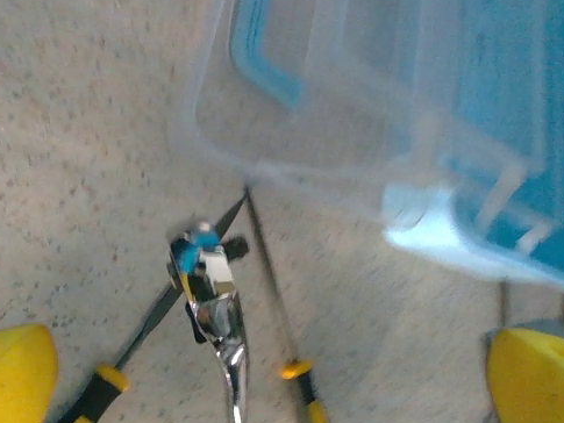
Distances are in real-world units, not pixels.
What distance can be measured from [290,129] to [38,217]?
15.8 cm

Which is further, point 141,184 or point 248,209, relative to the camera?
point 248,209

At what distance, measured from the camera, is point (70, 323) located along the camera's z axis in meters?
0.21

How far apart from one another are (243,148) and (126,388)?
0.14 metres

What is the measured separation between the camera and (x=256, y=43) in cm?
28.5

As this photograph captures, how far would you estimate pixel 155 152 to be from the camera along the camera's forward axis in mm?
241

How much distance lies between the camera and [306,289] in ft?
0.94

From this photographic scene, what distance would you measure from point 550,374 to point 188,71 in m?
0.23

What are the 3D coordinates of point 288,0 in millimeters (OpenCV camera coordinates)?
(5, -146, 306)

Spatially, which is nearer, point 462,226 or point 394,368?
point 462,226

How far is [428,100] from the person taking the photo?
7.52 inches

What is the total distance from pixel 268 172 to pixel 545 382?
0.22 m

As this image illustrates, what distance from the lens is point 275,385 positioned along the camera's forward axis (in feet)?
0.88

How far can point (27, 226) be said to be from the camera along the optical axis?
0.666 feet

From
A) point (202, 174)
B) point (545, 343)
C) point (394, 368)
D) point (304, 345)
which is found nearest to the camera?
point (545, 343)

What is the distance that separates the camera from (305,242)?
29.1cm

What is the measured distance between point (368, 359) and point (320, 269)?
0.233 feet

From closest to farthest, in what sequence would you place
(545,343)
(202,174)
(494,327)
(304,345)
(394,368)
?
(545,343) < (202,174) < (304,345) < (394,368) < (494,327)

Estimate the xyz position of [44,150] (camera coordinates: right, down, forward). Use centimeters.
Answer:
(-11.4, -2.9, 21.0)

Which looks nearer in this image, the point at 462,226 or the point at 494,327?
the point at 462,226

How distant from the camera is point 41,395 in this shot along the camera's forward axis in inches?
3.49

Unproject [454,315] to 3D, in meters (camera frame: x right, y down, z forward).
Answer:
(0.134, 0.081, 0.364)

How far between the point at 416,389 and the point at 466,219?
0.14 meters
